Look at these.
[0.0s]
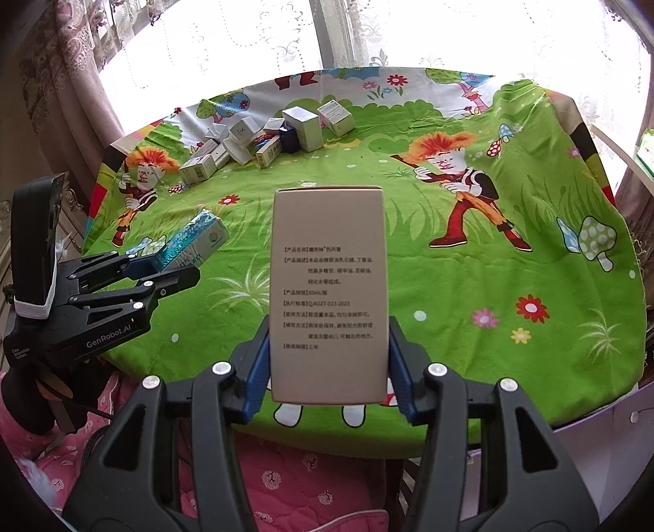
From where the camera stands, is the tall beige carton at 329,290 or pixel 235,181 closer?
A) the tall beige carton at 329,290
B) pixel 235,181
A
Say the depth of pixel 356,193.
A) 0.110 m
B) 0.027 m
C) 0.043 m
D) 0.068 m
A
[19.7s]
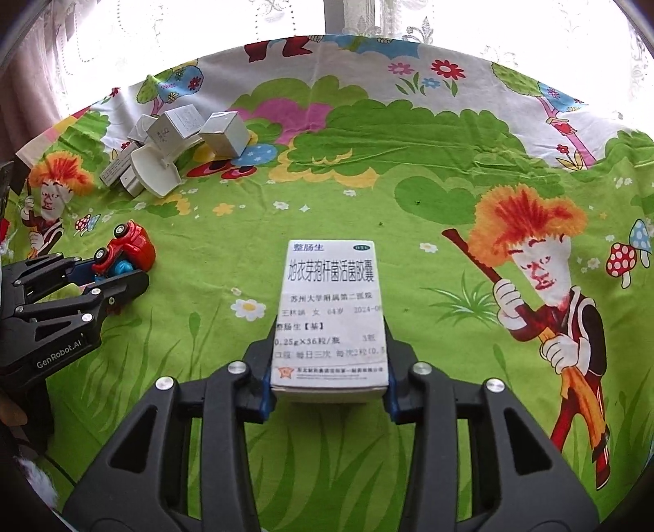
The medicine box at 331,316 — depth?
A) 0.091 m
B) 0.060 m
A
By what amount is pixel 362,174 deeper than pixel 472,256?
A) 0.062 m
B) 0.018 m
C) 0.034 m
A
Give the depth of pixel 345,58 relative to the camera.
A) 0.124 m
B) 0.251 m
B
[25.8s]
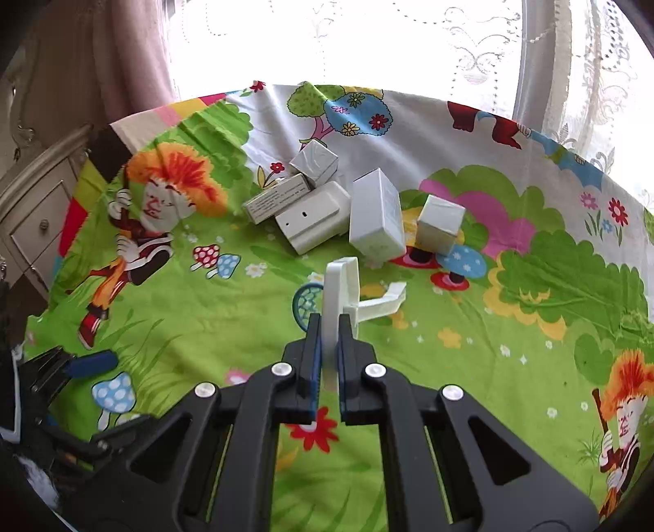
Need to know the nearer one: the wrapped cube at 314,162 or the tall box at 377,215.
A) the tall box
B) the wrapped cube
A
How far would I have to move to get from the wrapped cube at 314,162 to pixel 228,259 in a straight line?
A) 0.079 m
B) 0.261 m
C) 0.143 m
C
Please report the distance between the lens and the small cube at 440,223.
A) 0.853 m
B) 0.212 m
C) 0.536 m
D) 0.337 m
B
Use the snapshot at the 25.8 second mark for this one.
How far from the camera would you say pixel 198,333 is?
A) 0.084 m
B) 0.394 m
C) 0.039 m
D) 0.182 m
D
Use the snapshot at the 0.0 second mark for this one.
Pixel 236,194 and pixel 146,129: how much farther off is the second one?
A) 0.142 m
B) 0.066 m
B
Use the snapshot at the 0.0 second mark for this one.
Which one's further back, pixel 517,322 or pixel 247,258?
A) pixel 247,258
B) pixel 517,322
A
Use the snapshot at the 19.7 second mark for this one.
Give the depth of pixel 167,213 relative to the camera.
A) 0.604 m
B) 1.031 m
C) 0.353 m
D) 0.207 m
D
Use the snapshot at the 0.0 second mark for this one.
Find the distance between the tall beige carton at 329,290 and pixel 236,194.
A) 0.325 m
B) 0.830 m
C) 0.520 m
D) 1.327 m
A
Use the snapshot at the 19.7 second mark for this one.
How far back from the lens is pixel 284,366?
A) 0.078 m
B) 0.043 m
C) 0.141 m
A
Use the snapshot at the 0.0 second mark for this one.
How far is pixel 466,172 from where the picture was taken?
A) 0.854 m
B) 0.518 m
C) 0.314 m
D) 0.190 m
C
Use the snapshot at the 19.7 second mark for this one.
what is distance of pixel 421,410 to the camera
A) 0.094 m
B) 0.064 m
B
